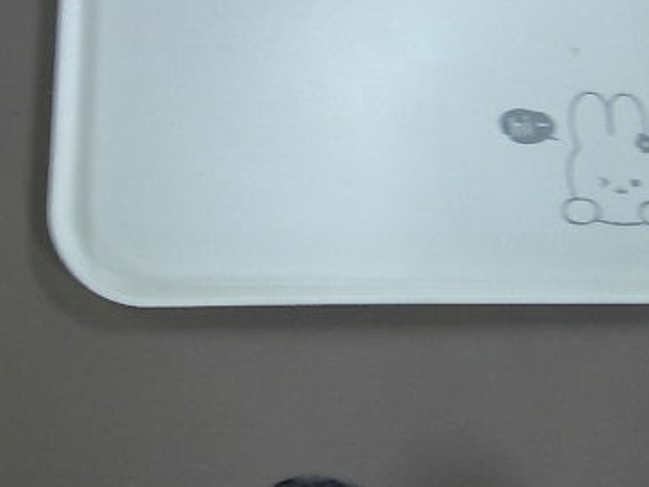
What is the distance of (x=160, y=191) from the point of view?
12.02 inches

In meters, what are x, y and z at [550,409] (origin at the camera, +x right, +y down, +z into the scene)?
(0.092, 0.068, 0.351)

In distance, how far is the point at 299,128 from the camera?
33.0cm

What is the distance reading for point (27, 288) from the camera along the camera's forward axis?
283 millimetres

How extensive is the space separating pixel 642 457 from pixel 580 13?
0.661 ft

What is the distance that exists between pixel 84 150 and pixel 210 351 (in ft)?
0.285

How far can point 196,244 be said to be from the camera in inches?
12.08

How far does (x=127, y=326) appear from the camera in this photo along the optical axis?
0.294m

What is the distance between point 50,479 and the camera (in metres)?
0.276

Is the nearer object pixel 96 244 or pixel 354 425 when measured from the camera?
pixel 96 244

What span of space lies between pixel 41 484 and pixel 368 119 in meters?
0.186

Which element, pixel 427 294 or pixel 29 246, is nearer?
pixel 29 246

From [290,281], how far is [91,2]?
131 mm

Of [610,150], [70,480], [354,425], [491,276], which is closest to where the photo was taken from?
[70,480]

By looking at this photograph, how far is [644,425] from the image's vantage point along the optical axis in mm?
367

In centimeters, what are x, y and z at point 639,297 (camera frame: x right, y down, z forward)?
(13.4, 2.3, 36.4)

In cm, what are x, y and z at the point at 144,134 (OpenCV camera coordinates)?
(-6.8, -4.1, 30.7)

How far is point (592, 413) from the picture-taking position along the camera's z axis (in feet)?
1.175

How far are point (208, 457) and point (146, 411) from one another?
0.028 m

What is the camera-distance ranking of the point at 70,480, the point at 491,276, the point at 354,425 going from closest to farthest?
the point at 70,480
the point at 354,425
the point at 491,276

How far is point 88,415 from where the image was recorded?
284 mm

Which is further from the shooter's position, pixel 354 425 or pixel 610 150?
pixel 610 150

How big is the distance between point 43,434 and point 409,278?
150 mm
